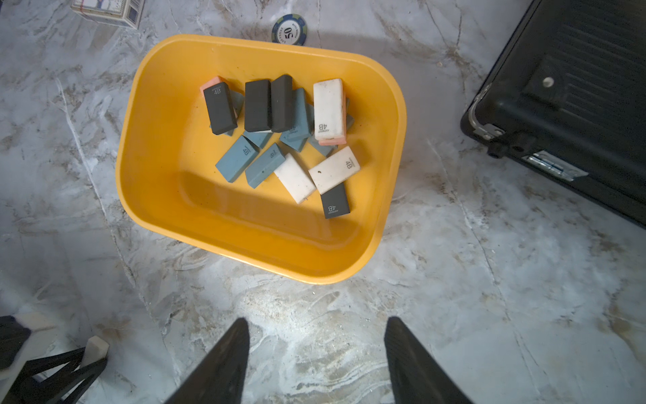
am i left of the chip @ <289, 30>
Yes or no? no
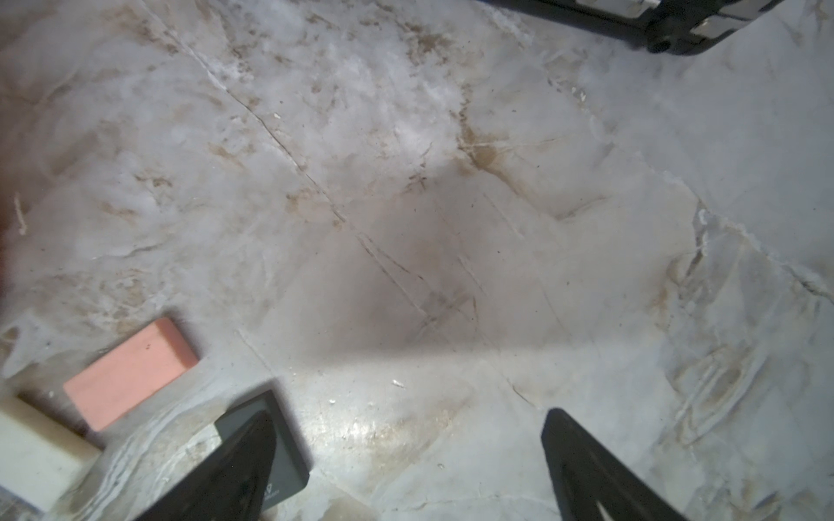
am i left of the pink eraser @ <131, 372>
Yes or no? no
